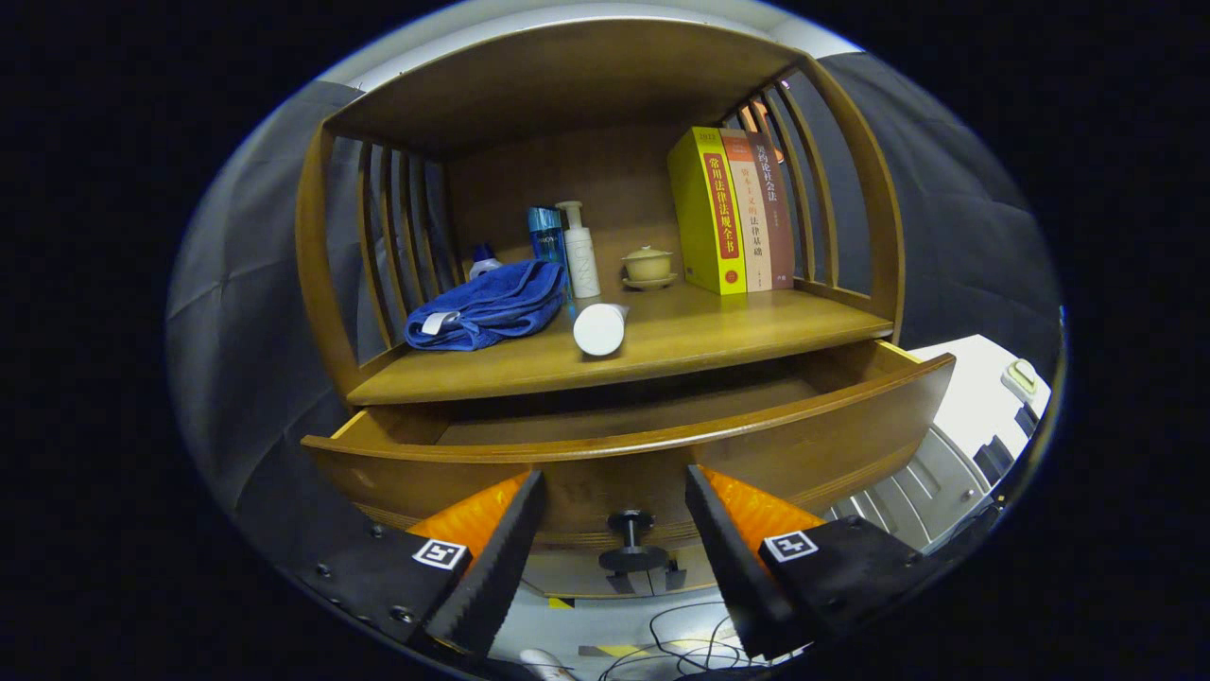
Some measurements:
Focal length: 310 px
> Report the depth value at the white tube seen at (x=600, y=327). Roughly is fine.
9 inches
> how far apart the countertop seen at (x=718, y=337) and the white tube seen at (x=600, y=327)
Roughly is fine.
4 inches
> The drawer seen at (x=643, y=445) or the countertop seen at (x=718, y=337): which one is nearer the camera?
the drawer
